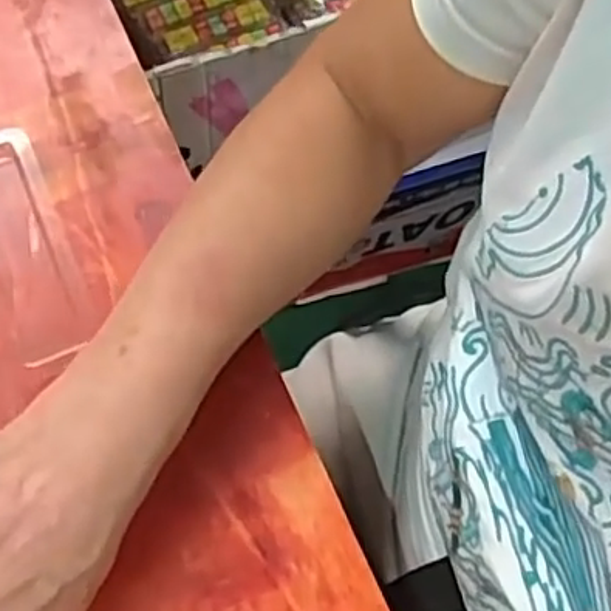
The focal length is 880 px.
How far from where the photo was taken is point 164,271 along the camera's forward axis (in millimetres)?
364

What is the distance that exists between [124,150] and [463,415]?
232 millimetres

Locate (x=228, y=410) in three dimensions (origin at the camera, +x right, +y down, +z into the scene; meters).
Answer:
(-0.036, 0.048, 0.407)

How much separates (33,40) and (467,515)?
35.0 cm

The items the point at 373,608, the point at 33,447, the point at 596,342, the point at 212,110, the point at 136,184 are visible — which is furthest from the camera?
the point at 212,110

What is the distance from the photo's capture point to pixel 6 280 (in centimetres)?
42.6

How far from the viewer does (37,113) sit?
458 millimetres

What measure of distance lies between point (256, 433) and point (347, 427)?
136 millimetres

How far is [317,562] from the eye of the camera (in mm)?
386

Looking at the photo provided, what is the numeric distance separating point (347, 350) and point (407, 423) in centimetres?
8.4

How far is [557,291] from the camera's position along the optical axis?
26.4 centimetres

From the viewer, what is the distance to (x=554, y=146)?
0.904ft

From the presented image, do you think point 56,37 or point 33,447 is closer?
point 33,447

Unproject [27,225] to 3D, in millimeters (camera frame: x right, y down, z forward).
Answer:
(-143, -41, 437)

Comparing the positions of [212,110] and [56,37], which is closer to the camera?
[56,37]

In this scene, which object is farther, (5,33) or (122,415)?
(5,33)

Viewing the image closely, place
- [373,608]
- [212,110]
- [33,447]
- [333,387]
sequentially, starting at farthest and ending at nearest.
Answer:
1. [212,110]
2. [333,387]
3. [373,608]
4. [33,447]

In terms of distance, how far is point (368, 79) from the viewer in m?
0.36

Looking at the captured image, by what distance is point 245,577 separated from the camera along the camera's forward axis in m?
0.38

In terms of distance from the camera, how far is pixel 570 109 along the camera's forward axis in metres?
0.27

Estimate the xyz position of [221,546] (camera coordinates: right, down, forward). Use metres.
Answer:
(-0.037, 0.104, 0.385)

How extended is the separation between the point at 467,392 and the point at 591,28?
0.495 ft

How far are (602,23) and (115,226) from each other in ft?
0.86
